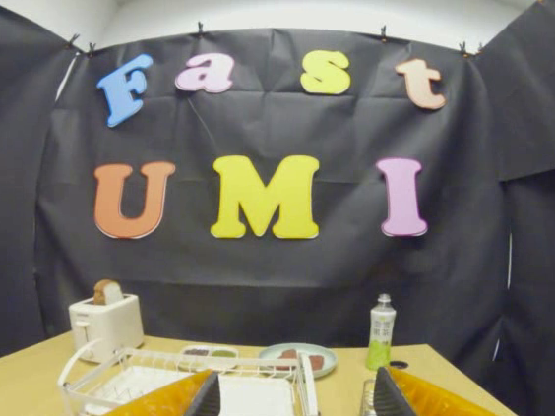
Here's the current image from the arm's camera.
### The dish rack at (255, 400) and the green bottle at (381, 334): which of them is farther from the lens?
green bottle

### Which one is less deep in the scene, the toaster at (106, 323) or pixel (342, 146)?
toaster at (106, 323)

### Would pixel (169, 103) be farther from the viewpoint than pixel (91, 335)?
yes

### Tell me how far into the scene pixel (528, 176) sits, measured from the camera. (Unit: inches) Leave out the unit.
32.8

### Distance, the dish rack at (255, 400) to the toaster at (106, 323) (inches)? Leave out the unit.
15.3

